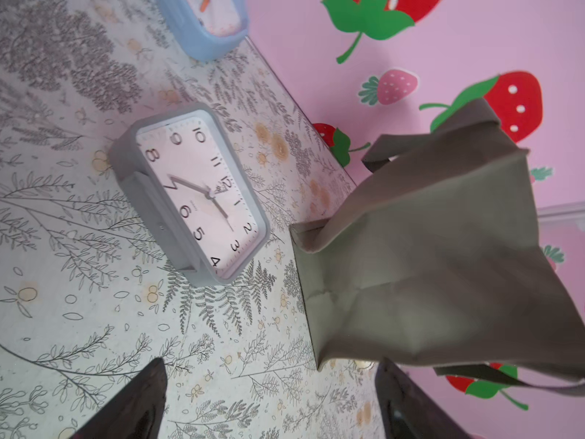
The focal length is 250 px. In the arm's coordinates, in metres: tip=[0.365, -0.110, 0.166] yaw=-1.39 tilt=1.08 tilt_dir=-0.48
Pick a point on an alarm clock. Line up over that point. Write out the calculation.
Alarm clock: at (174, 160)
Where the gripper would land: (125, 339)
Error right in the image ≈ 0.007 m
Error up in the image ≈ 0.139 m
Image right, in the arm's axes = (cos(yaw), sin(yaw)) = (cos(-1.39), sin(-1.39)) = (0.180, -0.984)
Image up, in the arm's axes = (-sin(yaw), cos(yaw)) = (0.984, 0.180)
Move = error right · image right + error up · image up = 0.007 · (0.180, -0.984) + 0.139 · (0.984, 0.180) = (0.138, 0.018) m
New position = tip + move = (0.365, -0.110) + (0.138, 0.018) = (0.503, -0.092) m
Length of the move = √(0.138² + 0.018²) = 0.139 m
Lined up already (within 0.02 m)? 0.139 ≥ 0.02, so no
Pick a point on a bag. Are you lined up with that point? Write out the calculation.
Bag: at (430, 282)
Where the gripper would land: (125, 339)
Error right in the image ≈ 0.268 m
Error up in the image ≈ 0.048 m
Image right, in the arm's axes = (cos(yaw), sin(yaw)) = (cos(-1.39), sin(-1.39)) = (0.180, -0.984)
Image up, in the arm's axes = (-sin(yaw), cos(yaw)) = (0.984, 0.180)
Move = error right · image right + error up · image up = 0.268 · (0.180, -0.984) + 0.048 · (0.984, 0.180) = (0.095, -0.255) m
New position = tip + move = (0.365, -0.110) + (0.095, -0.255) = (0.460, -0.365) m
Length of the move = √(0.095² + (-0.255)²) = 0.272 m
Lined up (within 0.02 m)? 0.272 ≥ 0.02, so no
